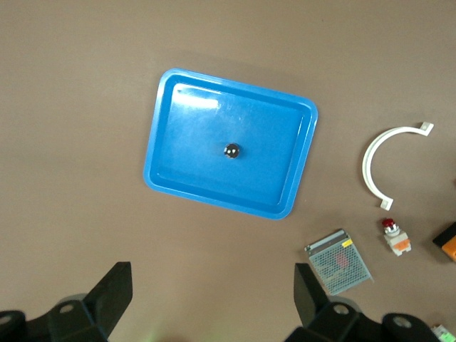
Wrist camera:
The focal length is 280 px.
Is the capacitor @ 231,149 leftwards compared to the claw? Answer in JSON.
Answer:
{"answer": false}
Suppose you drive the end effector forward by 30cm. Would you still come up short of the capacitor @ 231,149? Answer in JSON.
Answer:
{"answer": true}
